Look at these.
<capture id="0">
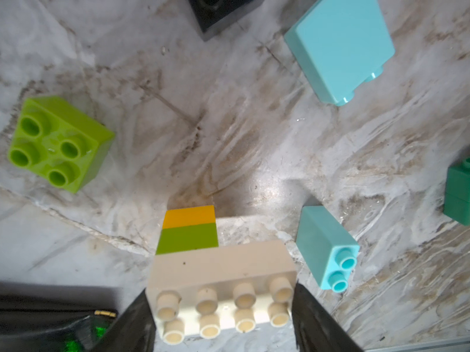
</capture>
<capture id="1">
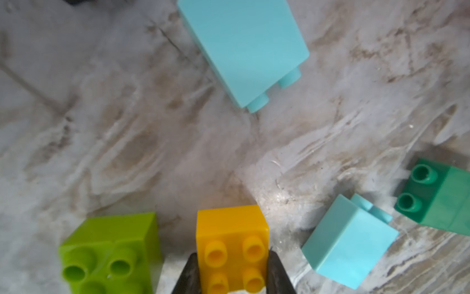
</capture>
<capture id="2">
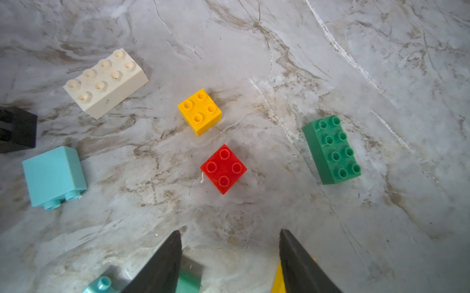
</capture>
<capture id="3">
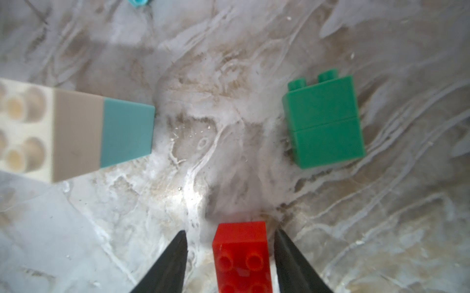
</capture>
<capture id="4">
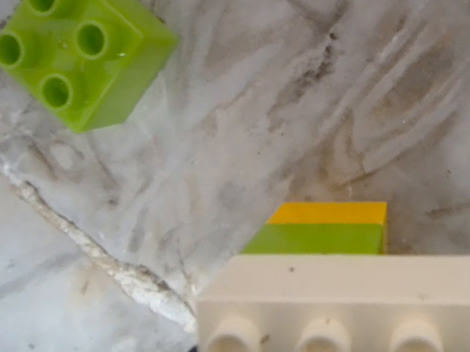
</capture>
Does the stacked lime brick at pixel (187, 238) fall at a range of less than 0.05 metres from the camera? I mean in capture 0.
Nope
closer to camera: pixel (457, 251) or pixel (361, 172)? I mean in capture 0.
Pixel (361, 172) is the nearer one.
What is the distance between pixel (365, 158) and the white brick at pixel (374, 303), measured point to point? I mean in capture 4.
About 0.059 metres apart.
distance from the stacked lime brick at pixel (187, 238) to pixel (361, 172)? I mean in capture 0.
About 0.118 metres apart.
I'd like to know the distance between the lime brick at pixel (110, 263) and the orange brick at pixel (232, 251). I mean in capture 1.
Looks like 0.048 metres.
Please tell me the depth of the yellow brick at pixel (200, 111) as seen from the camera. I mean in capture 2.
The yellow brick at pixel (200, 111) sits about 0.162 metres away.
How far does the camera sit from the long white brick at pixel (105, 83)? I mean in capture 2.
About 0.155 metres.
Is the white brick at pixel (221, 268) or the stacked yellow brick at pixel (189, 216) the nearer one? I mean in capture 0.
Looks like the white brick.
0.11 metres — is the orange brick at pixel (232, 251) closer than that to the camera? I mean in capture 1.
Yep
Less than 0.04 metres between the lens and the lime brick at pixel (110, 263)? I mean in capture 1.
Nope
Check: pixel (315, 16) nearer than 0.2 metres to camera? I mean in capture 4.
Yep
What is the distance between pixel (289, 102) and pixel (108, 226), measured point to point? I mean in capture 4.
Roughly 0.069 metres in a straight line.
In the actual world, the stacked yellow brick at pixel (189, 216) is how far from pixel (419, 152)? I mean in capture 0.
I get 0.153 metres.
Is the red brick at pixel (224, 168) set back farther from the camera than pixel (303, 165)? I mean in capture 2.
Nope
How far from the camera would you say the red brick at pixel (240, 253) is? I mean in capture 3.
Maybe 0.093 metres.
